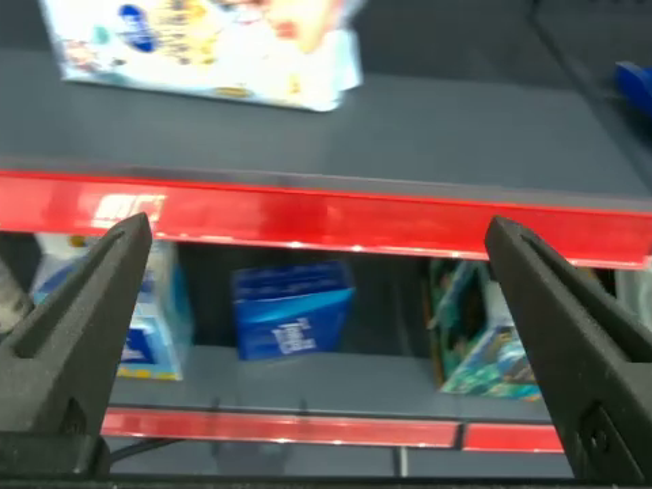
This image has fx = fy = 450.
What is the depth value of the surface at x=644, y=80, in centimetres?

about 35.9 cm

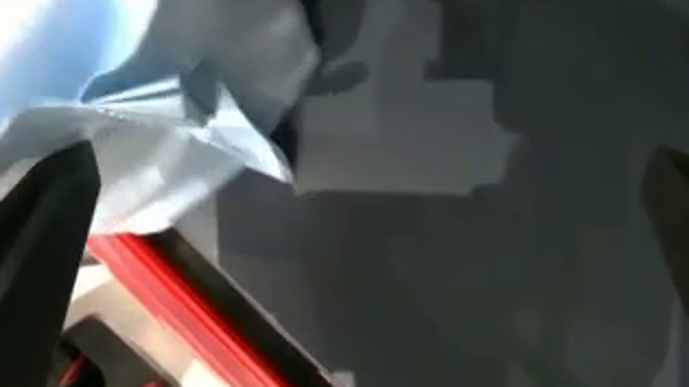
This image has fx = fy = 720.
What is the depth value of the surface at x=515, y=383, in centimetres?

about 18.0 cm

